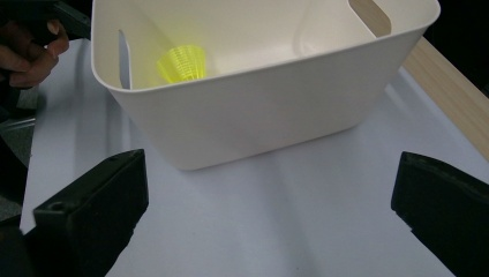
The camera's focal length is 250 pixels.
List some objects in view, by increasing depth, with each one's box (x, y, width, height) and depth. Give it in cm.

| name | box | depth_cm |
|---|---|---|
| white plastic bin | [92, 0, 347, 170] | 16.8 |
| yellow shuttlecock | [157, 45, 49, 38] | 30.1 |

